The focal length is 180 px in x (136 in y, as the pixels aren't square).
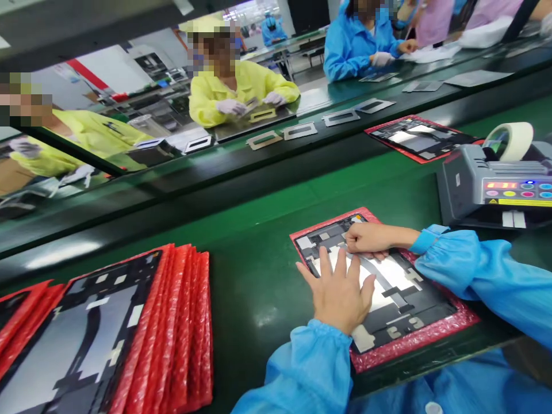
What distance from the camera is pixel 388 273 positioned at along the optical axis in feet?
0.885

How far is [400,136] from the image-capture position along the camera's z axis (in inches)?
19.41

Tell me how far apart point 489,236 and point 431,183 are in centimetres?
17.9

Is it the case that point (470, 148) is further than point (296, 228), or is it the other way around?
point (296, 228)

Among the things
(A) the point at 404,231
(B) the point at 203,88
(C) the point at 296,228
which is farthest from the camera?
(B) the point at 203,88

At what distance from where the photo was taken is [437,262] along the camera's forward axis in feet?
0.621

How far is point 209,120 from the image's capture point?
0.955 metres

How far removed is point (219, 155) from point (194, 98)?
467 millimetres

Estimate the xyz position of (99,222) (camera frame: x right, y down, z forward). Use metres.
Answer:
(-0.628, 0.078, 0.794)

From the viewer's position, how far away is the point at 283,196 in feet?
1.732

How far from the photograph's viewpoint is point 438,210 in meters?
0.310

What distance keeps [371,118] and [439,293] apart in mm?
740

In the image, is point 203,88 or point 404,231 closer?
point 404,231

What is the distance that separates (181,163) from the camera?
3.072 feet

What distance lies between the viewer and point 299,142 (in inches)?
26.93

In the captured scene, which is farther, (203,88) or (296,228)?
(203,88)

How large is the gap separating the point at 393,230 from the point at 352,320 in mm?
175

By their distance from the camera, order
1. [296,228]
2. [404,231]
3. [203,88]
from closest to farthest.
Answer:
[404,231] → [296,228] → [203,88]

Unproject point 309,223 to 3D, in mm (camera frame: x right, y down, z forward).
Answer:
(80, 52, 415)

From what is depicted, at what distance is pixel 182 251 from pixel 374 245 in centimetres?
35.4

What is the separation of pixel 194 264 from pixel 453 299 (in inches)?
17.86

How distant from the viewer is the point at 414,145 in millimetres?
447

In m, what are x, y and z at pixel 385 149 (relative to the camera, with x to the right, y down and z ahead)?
(0.325, -0.227, 0.485)
